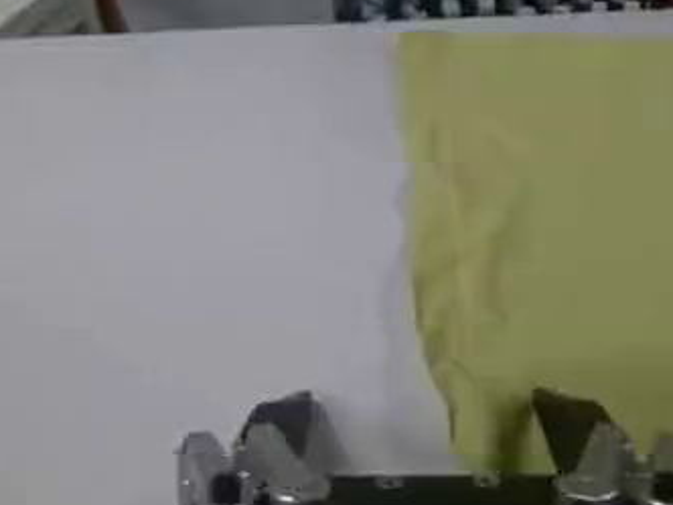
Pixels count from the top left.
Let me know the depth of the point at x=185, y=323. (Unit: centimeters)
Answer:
Around 27.9 cm
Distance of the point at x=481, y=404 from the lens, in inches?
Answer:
Around 8.9 in
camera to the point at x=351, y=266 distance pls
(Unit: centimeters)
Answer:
Around 30.3 cm
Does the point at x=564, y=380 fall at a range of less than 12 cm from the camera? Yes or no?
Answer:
No
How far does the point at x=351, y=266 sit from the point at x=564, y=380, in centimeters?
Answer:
Around 10.8 cm
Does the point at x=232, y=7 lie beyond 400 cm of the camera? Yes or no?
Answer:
No
